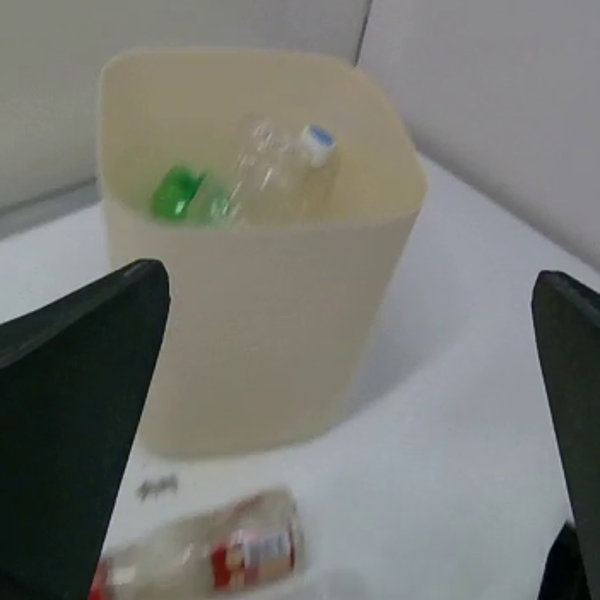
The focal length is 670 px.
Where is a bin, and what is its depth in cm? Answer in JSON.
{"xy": [274, 308], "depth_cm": 41.1}
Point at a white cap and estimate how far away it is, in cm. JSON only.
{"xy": [318, 142], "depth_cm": 55.3}
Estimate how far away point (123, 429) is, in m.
0.13
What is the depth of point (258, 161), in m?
0.57
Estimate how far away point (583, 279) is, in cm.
82.4
